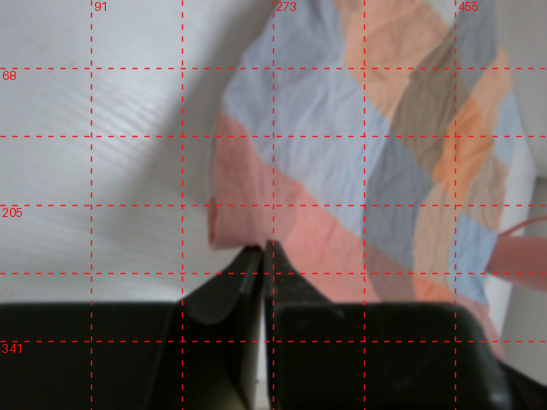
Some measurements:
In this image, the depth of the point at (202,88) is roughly 0.181 m.
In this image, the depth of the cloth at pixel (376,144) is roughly 0.288 m.
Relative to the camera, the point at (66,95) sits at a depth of 0.140 m.
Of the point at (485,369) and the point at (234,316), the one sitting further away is the point at (234,316).
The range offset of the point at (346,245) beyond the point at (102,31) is 0.124 m.
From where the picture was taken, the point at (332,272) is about 0.257 m away.
